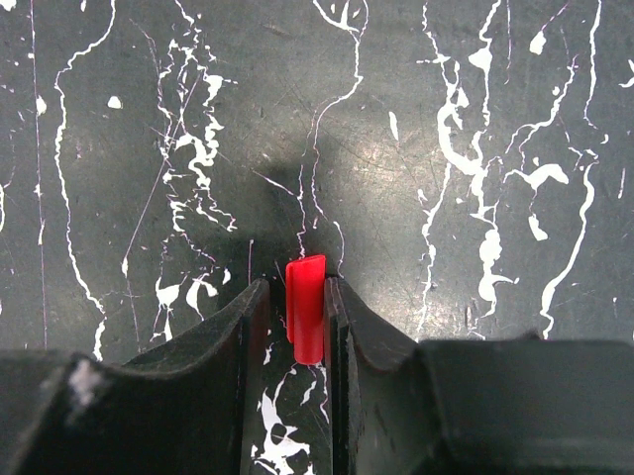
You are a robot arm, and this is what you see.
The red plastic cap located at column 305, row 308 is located 1.0 centimeters from the end effector's fingertips.
